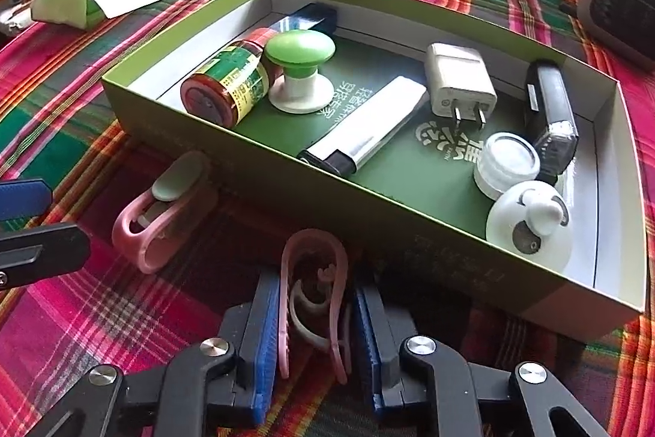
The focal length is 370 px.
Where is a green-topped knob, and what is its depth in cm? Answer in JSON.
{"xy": [299, 51], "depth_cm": 16.3}
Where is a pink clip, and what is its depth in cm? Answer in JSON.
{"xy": [149, 244], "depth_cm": 12.5}
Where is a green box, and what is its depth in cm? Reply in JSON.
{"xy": [412, 228], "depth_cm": 11.0}
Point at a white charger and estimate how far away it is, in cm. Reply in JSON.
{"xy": [459, 82], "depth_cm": 16.7}
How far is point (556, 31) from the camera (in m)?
0.259
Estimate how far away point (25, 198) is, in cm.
13.5
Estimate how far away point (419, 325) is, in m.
0.119
